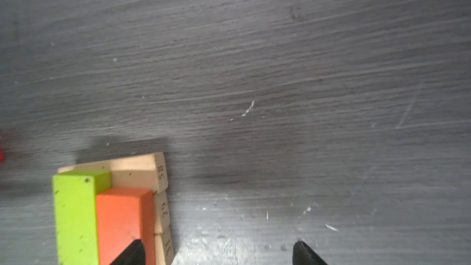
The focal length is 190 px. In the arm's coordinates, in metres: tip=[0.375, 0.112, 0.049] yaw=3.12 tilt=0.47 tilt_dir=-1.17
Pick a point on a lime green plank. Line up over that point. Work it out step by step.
Lime green plank: pixel (78, 186)
Going straight down, the gripper lands at: (229, 219)
Offset right in the image ≈ -0.087 m
Offset up in the image ≈ 0.025 m
Image right, in the arm's axes = (cos(yaw), sin(yaw)) = (cos(3.12), sin(3.12)) = (-1.000, 0.022)
Image up, in the arm's axes = (-sin(yaw), cos(yaw)) = (-0.022, -1.000)
Move = offset right · image right + offset up · image up = -0.087 · (-1.000, 0.022) + 0.025 · (-0.022, -1.000) = (0.086, -0.027) m
New position = tip + move = (0.375, 0.112) + (0.086, -0.027) = (0.461, 0.085) m
Length of the move = √(0.086² + (-0.027)²) = 0.090 m
Already lined up (within 0.02 m)? 0.090 ≥ 0.02, so no
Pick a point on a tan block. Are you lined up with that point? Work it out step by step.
Tan block: pixel (164, 241)
Going straight down, the gripper lands at: (229, 219)
Offset right in the image ≈ -0.042 m
Offset up in the image ≈ -0.013 m
Image right, in the arm's axes = (cos(yaw), sin(yaw)) = (cos(3.12), sin(3.12)) = (-1.000, 0.022)
Image up, in the arm's axes = (-sin(yaw), cos(yaw)) = (-0.022, -1.000)
Move = offset right · image right + offset up · image up = -0.042 · (-1.000, 0.022) + (-0.013) · (-0.022, -1.000) = (0.042, 0.012) m
New position = tip + move = (0.375, 0.112) + (0.042, 0.012) = (0.417, 0.124) m
Length of the move = √(0.042² + 0.012²) = 0.044 m
Lined up (within 0.02 m)? 0.044 ≥ 0.02, so no
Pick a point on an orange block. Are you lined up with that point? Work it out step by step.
Orange block: pixel (125, 206)
Going straight down, the gripper lands at: (229, 219)
Offset right in the image ≈ -0.056 m
Offset up in the image ≈ 0.015 m
Image right, in the arm's axes = (cos(yaw), sin(yaw)) = (cos(3.12), sin(3.12)) = (-1.000, 0.022)
Image up, in the arm's axes = (-sin(yaw), cos(yaw)) = (-0.022, -1.000)
Move = offset right · image right + offset up · image up = -0.056 · (-1.000, 0.022) + 0.015 · (-0.022, -1.000) = (0.056, -0.016) m
New position = tip + move = (0.375, 0.112) + (0.056, -0.016) = (0.431, 0.096) m
Length of the move = √(0.056² + (-0.016)²) = 0.058 m
Lined up (within 0.02 m)? 0.058 ≥ 0.02, so no
